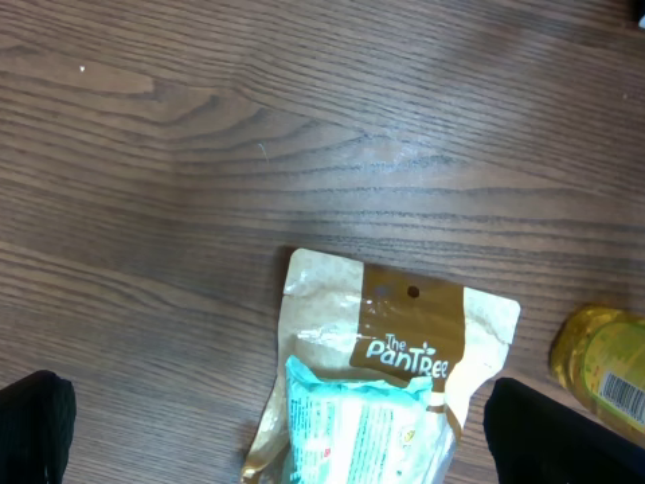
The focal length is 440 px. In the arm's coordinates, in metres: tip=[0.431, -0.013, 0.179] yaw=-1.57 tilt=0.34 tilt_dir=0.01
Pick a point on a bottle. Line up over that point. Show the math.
Bottle: pixel (626, 363)
Going straight down, the gripper lands at: (273, 261)
Error right in the image ≈ 0.187 m
Error up in the image ≈ -0.043 m
Image right, in the arm's axes = (cos(yaw), sin(yaw)) = (cos(-1.57), sin(-1.57)) = (0.001, -1.000)
Image up, in the arm's axes = (-sin(yaw), cos(yaw)) = (1.000, 0.001)
Move = error right × image right + error up × image up = 0.187 × (0.001, -1.000) + (-0.043) × (1.000, 0.001) = (-0.043, -0.187) m
Goal = tip + move = (0.431, -0.013) + (-0.043, -0.187) = (0.388, -0.200) m
Distance to move = √((-0.043)² + (-0.187)²) = 0.192 m
Already lined up (within 0.02 m)? 0.192 ≥ 0.02, so no
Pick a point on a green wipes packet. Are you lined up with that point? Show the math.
Green wipes packet: pixel (363, 434)
Going straight down, the gripper lands at: (273, 261)
Error right in the image ≈ 0.049 m
Error up in the image ≈ -0.083 m
Image right, in the arm's axes = (cos(yaw), sin(yaw)) = (cos(-1.57), sin(-1.57)) = (0.001, -1.000)
Image up, in the arm's axes = (-sin(yaw), cos(yaw)) = (1.000, 0.001)
Move = error right × image right + error up × image up = 0.049 × (0.001, -1.000) + (-0.083) × (1.000, 0.001) = (-0.083, -0.049) m
Goal = tip + move = (0.431, -0.013) + (-0.083, -0.049) = (0.348, -0.062) m
Distance to move = √((-0.083)² + (-0.049)²) = 0.096 m
Lined up (within 0.02 m)? 0.096 ≥ 0.02, so no
